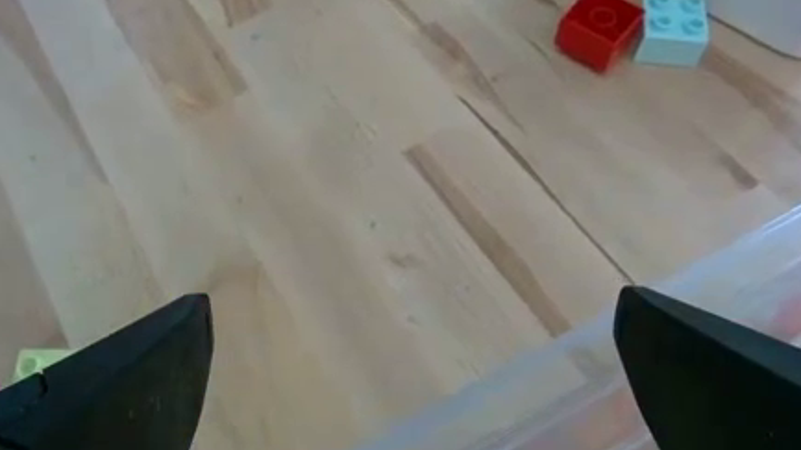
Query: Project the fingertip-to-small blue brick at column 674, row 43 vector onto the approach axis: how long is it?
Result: Around 0.223 meters.
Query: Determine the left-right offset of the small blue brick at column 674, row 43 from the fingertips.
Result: 0.142 meters right.
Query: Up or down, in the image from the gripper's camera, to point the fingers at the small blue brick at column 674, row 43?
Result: Up.
